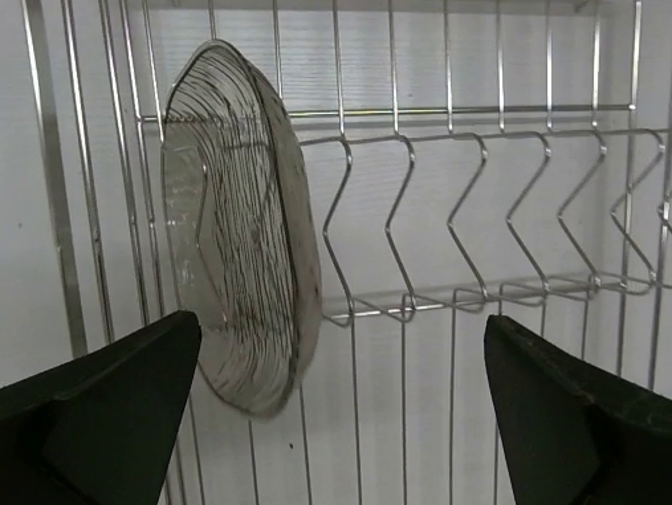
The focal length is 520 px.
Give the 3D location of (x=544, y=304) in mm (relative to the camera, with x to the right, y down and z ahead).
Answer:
(137, 34, 335)

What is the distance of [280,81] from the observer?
283mm

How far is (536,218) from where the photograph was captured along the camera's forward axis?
0.33 m

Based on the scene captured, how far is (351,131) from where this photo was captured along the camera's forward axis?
0.30 m

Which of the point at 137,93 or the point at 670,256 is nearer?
the point at 137,93

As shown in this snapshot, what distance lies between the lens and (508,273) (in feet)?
1.08

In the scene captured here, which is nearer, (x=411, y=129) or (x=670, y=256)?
(x=411, y=129)

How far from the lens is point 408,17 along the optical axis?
0.958 ft

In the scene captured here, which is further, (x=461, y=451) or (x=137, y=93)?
(x=461, y=451)

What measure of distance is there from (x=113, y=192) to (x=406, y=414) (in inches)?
8.58

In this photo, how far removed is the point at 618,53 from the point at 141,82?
0.28 meters

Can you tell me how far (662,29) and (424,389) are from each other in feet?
0.90

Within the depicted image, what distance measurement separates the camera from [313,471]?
0.33 metres

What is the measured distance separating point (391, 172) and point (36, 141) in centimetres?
18.7

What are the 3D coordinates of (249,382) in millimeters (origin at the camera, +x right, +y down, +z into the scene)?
(-34, 52, 207)

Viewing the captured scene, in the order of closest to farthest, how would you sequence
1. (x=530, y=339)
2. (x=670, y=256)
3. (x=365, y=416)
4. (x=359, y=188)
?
(x=530, y=339) < (x=359, y=188) < (x=365, y=416) < (x=670, y=256)

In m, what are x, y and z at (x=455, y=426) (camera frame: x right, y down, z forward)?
(0.079, 0.116, 0.339)

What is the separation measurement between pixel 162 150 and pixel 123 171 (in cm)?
2.9

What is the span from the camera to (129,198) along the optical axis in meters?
0.28

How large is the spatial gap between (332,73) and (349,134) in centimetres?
3.4

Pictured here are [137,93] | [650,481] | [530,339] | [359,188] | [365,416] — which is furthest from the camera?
[365,416]

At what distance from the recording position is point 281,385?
0.19 m

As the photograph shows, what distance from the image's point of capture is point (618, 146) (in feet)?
1.08
